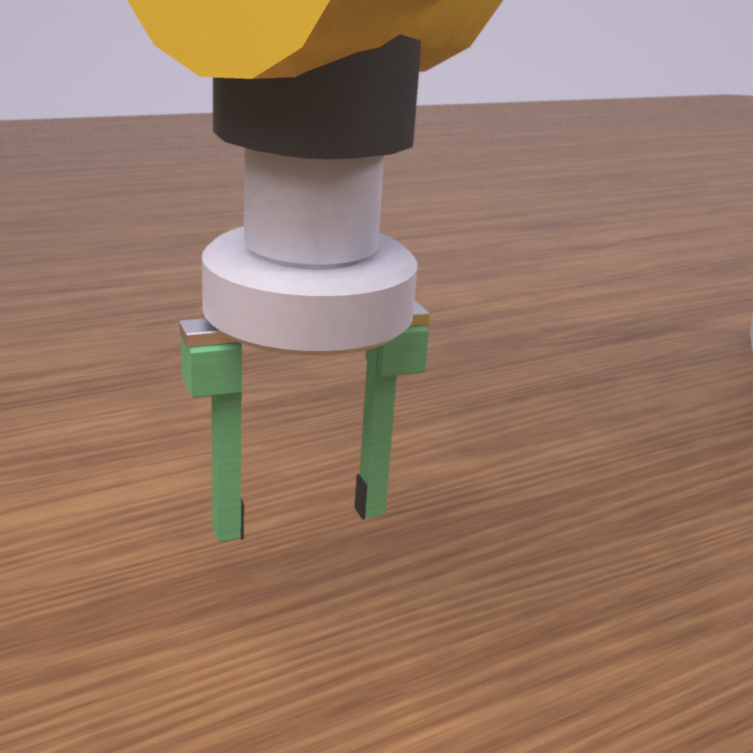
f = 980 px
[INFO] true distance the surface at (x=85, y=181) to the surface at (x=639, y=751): 79.7 in
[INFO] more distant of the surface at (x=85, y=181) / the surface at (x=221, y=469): the surface at (x=85, y=181)
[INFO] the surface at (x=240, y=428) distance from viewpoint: 15.8 in
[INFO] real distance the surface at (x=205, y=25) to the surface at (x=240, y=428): 6.3 in
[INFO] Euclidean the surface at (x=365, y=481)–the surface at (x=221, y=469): 2.7 in
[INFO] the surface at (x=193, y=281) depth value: 49.6 in
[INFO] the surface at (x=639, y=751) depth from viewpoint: 16.6 in
